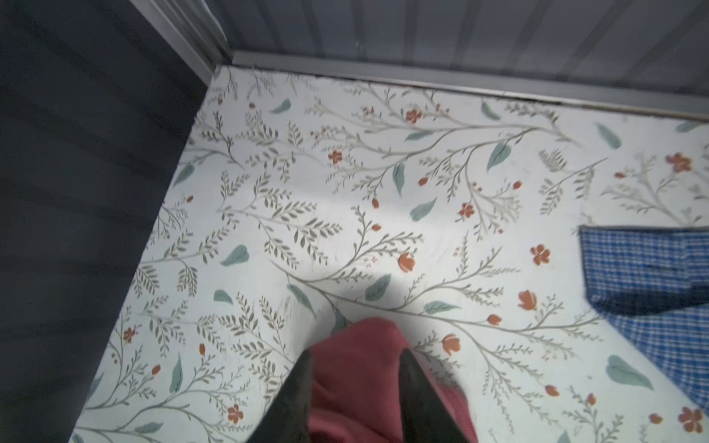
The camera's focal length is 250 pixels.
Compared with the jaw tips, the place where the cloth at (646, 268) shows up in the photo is higher.
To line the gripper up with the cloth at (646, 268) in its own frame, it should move 23.6 cm to the right and 3.3 cm down.
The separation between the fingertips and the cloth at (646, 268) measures 25.7 cm.
